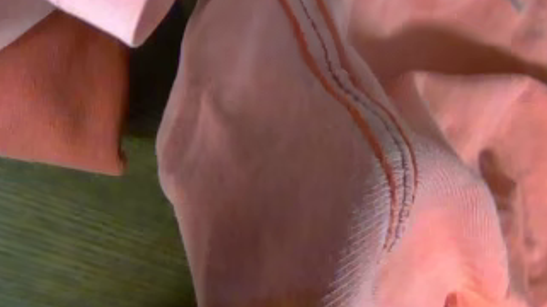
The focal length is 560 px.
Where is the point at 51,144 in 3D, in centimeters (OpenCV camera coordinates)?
(-5.8, -0.2, 14.7)

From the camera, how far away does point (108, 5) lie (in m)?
0.106

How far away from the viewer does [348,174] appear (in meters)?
0.098

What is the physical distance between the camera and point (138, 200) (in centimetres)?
18.5

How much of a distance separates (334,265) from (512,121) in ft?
0.520

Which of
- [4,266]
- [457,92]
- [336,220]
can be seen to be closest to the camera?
[336,220]

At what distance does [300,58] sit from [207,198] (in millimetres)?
37

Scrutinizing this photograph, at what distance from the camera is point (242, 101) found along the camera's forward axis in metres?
0.126

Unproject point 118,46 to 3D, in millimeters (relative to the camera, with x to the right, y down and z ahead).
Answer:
(-41, -28, 149)

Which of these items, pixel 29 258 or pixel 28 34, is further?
pixel 29 258

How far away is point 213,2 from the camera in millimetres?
149

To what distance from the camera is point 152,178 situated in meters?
0.185

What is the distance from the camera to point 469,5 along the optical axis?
0.203 metres

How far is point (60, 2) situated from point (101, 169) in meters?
0.062

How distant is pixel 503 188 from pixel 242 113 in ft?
0.469

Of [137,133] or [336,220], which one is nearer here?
[336,220]

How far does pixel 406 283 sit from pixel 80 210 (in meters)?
0.117

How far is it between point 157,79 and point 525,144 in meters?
0.149

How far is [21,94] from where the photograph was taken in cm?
13.7

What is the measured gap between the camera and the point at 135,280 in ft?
0.621

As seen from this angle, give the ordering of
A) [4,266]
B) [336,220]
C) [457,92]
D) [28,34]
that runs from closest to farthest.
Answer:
[336,220]
[28,34]
[4,266]
[457,92]

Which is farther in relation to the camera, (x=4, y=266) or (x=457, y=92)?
(x=457, y=92)

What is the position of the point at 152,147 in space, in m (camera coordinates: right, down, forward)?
(-0.039, -0.002, 0.183)
